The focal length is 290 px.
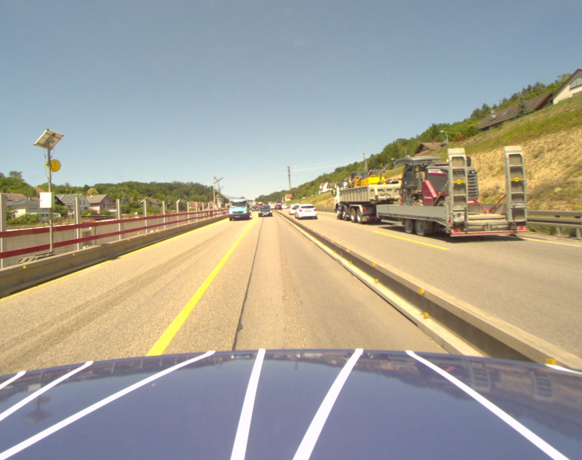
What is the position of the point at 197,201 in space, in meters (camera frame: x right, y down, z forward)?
(-15.65, -4.69, 45.98)

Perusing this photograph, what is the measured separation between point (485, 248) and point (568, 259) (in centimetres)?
202

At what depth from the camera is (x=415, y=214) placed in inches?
486

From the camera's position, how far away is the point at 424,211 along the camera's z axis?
459 inches

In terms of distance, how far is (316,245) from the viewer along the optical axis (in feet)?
35.2

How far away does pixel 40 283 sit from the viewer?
5.93m

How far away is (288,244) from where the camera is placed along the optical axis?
11.8m

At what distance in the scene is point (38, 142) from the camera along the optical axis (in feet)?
21.6

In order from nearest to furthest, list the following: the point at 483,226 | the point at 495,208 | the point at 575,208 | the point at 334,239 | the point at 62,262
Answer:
1. the point at 62,262
2. the point at 483,226
3. the point at 495,208
4. the point at 334,239
5. the point at 575,208

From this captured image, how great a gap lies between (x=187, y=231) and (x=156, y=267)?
10.2m

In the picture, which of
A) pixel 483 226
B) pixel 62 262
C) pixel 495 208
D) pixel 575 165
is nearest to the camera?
pixel 62 262

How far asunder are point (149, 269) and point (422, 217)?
10050 millimetres

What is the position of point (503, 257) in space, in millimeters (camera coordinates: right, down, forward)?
(5623, 695, 8429)

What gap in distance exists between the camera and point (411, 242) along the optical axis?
37.8 feet

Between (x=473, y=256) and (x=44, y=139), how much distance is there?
12.1 m

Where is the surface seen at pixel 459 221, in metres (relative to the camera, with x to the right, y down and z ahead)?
(5.24, -0.29, 9.70)

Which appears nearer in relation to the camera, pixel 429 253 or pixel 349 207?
pixel 429 253

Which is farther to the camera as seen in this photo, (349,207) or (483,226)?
(349,207)

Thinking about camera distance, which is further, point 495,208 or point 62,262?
point 495,208

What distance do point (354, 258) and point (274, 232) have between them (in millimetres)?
10517

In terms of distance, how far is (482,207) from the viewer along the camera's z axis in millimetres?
9105

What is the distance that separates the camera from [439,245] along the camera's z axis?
1076 centimetres

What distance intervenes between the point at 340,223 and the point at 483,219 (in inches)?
499
